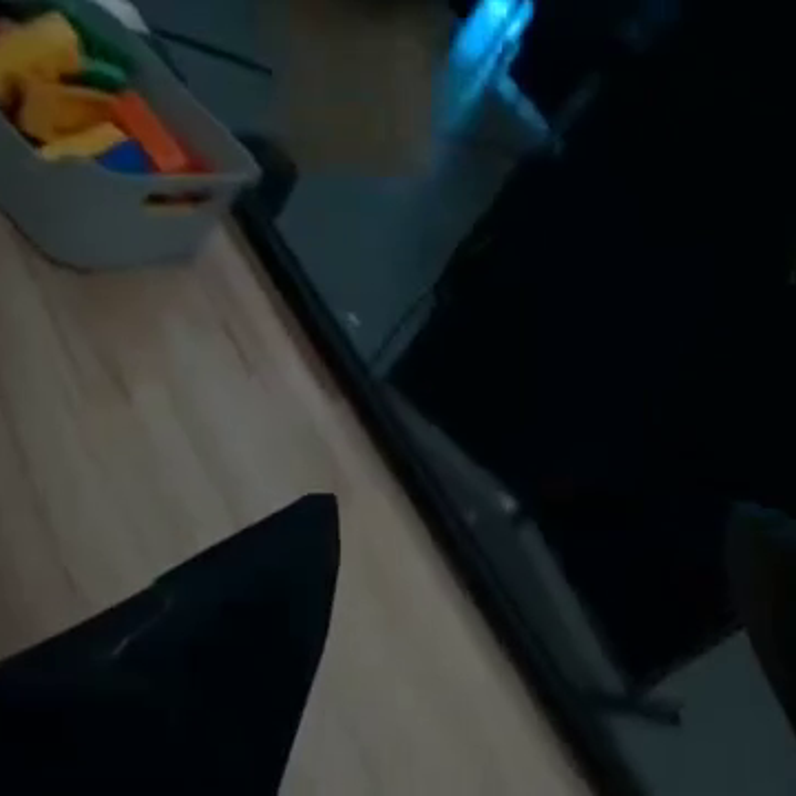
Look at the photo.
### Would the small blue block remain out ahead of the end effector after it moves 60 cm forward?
no

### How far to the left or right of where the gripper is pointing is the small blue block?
left by 23.0 cm

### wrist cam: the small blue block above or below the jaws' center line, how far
up by 4.1 cm

